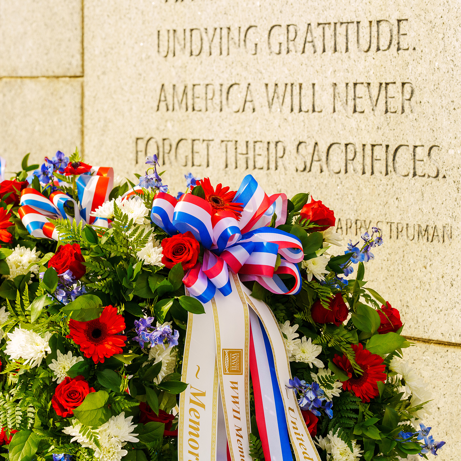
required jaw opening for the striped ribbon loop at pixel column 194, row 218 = 6 centimeters.
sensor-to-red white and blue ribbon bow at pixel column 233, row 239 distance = 124 centimeters.
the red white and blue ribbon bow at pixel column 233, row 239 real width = 26 centimeters.
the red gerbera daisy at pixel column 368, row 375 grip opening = 10 centimeters.
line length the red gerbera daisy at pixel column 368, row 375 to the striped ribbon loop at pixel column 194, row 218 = 40 centimeters.
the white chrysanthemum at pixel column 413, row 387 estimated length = 12 centimeters.
